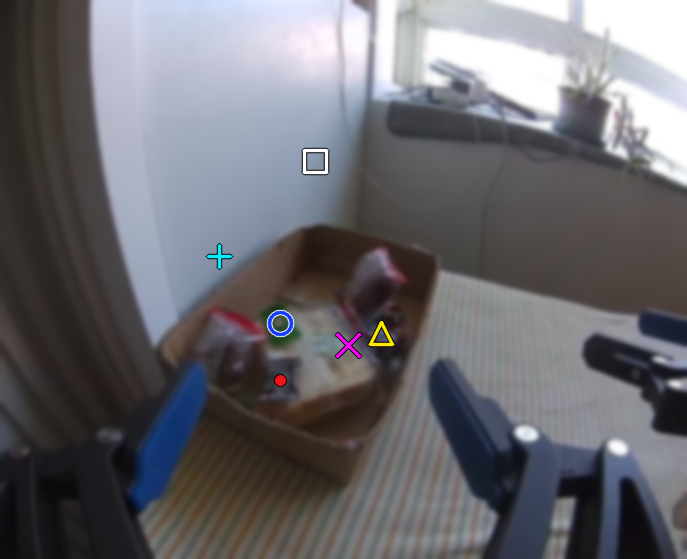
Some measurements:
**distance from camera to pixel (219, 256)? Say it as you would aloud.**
three hundred ten millimetres

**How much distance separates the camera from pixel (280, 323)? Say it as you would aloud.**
two hundred ninety-six millimetres

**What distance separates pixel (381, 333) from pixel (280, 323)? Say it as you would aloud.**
eighty-nine millimetres

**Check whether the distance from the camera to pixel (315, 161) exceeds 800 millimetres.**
nope

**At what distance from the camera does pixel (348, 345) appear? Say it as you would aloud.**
two hundred eighty-two millimetres

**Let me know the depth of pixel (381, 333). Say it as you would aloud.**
three hundred six millimetres

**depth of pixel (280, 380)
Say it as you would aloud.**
two hundred thirty-three millimetres

